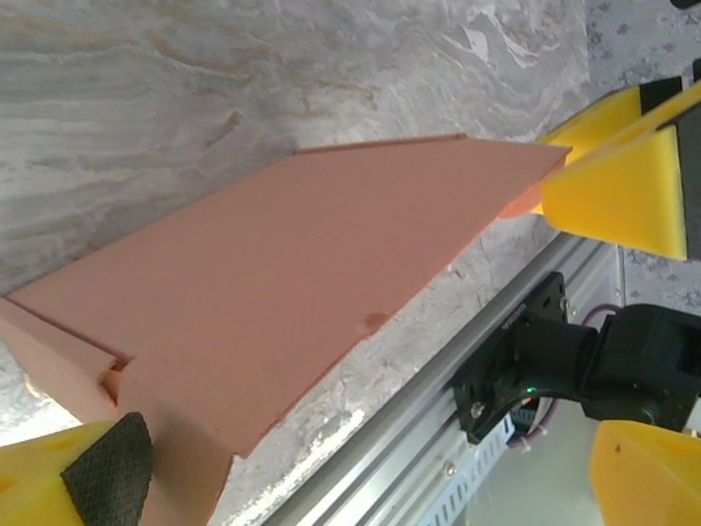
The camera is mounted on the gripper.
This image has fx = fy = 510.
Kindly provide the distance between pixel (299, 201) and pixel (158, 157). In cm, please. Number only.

7.1

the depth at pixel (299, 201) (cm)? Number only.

18.5

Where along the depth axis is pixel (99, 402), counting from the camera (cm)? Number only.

11.6

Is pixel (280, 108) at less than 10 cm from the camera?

no

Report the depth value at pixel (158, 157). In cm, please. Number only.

21.3

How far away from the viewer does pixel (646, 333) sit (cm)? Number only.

37.1

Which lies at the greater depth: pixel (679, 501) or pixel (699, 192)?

pixel (699, 192)

